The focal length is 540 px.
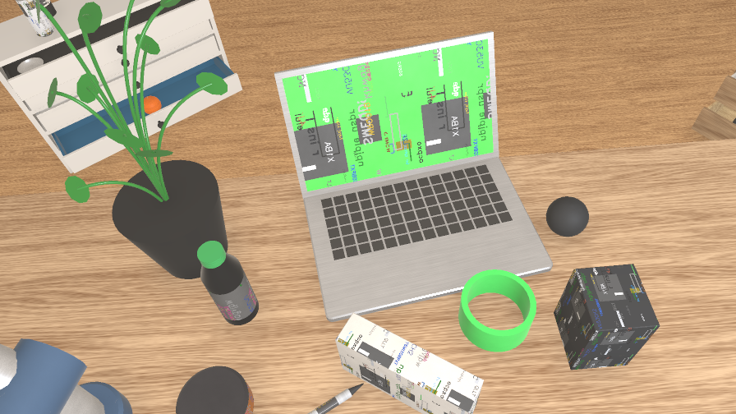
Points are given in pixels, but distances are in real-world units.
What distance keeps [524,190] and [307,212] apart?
0.33 metres

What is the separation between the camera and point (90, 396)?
0.61 m

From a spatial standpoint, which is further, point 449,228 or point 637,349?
point 449,228

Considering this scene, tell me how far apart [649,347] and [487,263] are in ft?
0.72

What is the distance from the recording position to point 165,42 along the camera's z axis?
1.95 metres

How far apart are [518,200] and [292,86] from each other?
36.7 cm

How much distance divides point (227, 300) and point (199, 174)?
176 mm

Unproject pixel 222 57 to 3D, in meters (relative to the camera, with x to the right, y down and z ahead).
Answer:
(-0.577, -0.590, 2.150)

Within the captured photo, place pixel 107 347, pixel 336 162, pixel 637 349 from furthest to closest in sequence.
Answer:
pixel 336 162, pixel 107 347, pixel 637 349

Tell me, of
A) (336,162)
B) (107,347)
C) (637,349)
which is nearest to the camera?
(637,349)

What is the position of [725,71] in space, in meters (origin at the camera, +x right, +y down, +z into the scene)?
(1.436, -0.546, 2.180)

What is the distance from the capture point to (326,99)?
0.77 metres

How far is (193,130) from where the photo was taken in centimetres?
216.1

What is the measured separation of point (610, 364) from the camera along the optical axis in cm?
65.3

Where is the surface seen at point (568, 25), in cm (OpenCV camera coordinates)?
(89.5, -80.7, 242.1)

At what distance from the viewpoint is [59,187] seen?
2.02 m

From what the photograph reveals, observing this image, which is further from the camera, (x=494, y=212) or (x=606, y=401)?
(x=494, y=212)

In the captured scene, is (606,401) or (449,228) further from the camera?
(449,228)

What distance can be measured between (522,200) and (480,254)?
127 mm

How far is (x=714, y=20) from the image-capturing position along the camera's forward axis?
2.38m

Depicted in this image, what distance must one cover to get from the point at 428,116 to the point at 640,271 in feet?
1.20

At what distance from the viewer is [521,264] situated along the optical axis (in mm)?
740

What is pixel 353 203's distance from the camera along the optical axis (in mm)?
820
